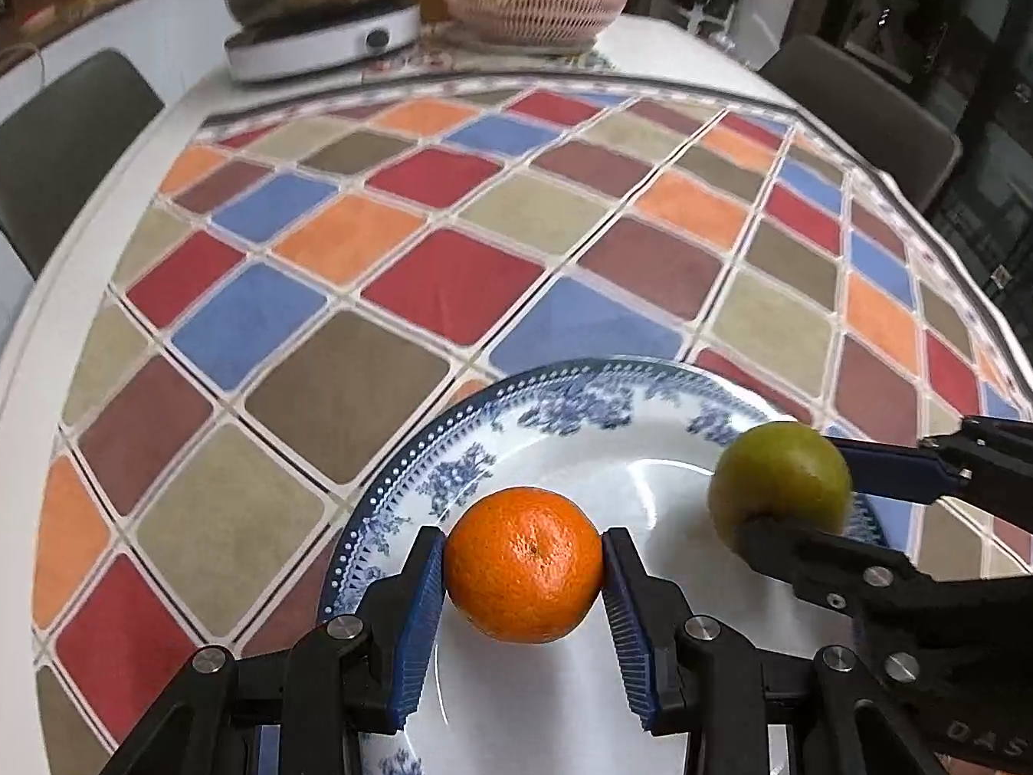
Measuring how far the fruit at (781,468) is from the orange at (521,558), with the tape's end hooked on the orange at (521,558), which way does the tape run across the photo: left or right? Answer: right
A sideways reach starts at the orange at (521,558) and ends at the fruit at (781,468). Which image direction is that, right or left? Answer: right
